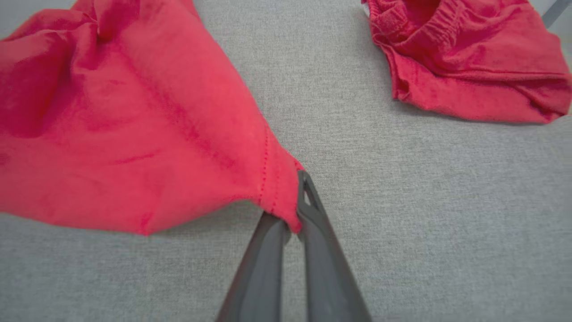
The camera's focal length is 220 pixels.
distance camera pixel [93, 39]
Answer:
19 centimetres
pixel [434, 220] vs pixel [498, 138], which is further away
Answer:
pixel [498, 138]
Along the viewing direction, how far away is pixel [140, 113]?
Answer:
17 centimetres
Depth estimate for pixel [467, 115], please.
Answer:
16 centimetres
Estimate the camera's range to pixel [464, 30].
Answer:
15 centimetres
